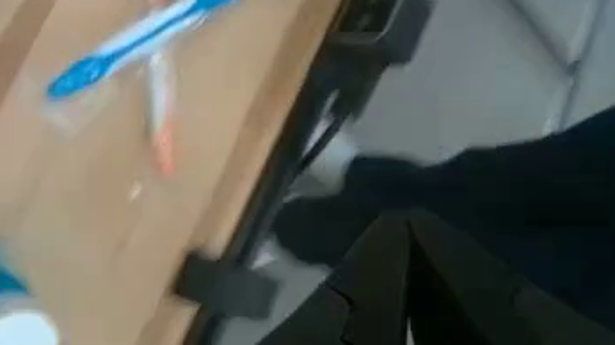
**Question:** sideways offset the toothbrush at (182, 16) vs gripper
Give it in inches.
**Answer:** left: 3.7

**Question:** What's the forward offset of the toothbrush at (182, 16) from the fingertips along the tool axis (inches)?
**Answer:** 6.9

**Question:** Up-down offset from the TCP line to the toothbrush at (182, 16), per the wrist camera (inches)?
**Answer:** up: 0.5

